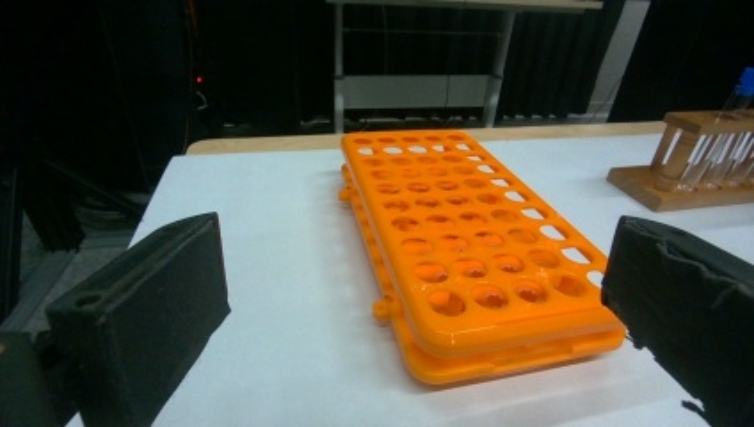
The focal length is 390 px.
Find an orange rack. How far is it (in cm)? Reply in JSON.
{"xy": [463, 241], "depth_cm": 23.1}
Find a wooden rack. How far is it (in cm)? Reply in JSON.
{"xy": [690, 168], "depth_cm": 36.6}
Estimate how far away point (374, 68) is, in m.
2.02
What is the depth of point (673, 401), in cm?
19.9
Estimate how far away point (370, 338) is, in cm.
22.4
